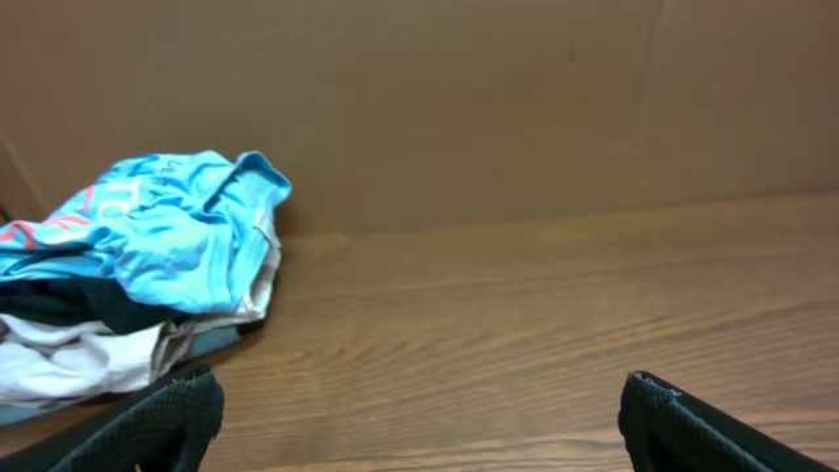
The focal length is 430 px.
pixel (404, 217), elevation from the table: 1.6cm.
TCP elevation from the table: 21.5cm.
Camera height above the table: 29.0cm.
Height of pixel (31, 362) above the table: 6.7cm.
